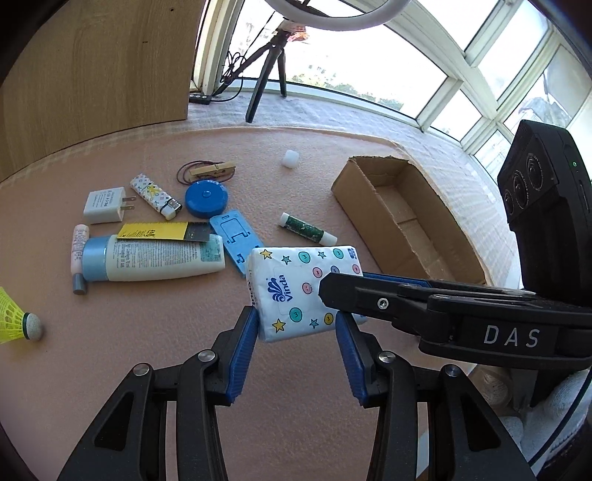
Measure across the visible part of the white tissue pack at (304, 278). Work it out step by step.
Physical size: about 5.0 cm
Endpoints: (298, 247), (315, 332)
Apparent size = sqrt((315 - 298)^2 + (332 - 247)^2) = 87 px
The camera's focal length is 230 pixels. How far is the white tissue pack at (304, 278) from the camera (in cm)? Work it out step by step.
Depth = focal length * physical size / apparent size = 230 * 5.0 / 87 = 13.2 cm
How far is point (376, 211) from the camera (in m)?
0.259
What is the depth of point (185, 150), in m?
0.273
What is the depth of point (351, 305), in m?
0.105
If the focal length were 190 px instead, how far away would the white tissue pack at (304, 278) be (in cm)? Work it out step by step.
Depth = focal length * physical size / apparent size = 190 * 5.0 / 87 = 10.9 cm
